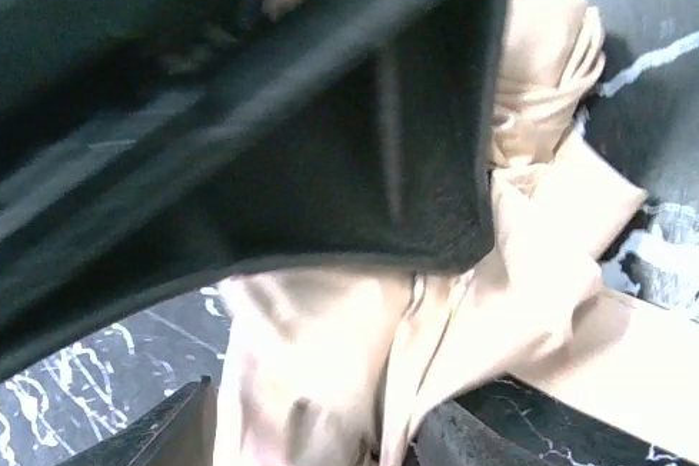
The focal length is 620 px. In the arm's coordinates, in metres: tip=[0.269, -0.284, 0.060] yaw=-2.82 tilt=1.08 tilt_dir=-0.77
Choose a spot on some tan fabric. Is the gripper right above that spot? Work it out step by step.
Tan fabric: at (305, 393)
Where the gripper would land: (312, 400)
Error right in the picture: about 0.004 m
Error up in the picture: about 0.003 m
Picture right, in the arm's axes = (cos(yaw), sin(yaw)) = (cos(-2.82), sin(-2.82)) = (-0.949, -0.316)
Picture up, in the arm's axes = (-sin(yaw), cos(yaw)) = (0.316, -0.949)
Move = error right * picture right + error up * picture up = 0.004 * (-0.949, -0.316) + 0.003 * (0.316, -0.949) = (-0.003, -0.004) m
Goal = tip + move = (0.269, -0.284) + (-0.003, -0.004) = (0.266, -0.288) m
Length of the move = sqrt((-0.003)^2 + (-0.004)^2) = 0.005 m
Lined up (within 0.02 m)? 0.005 < 0.02, so yes
